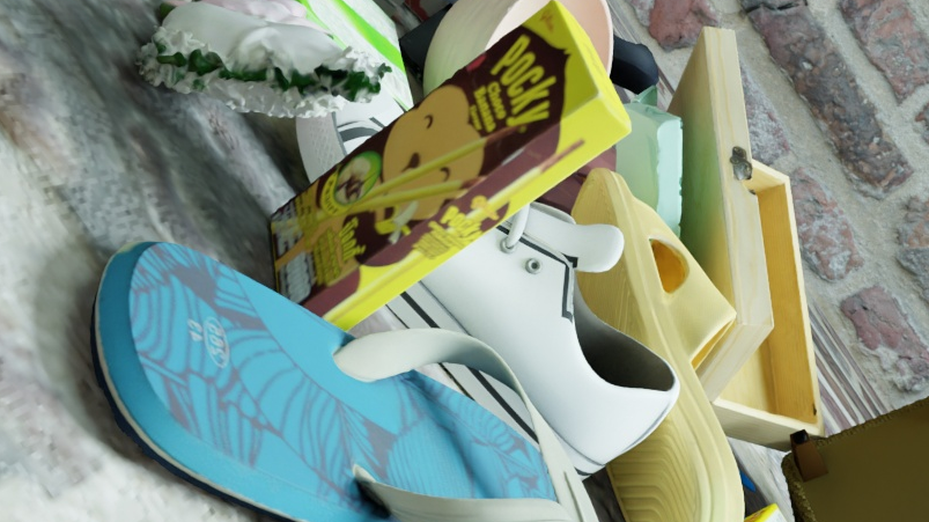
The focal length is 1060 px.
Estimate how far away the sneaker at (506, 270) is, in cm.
52.0
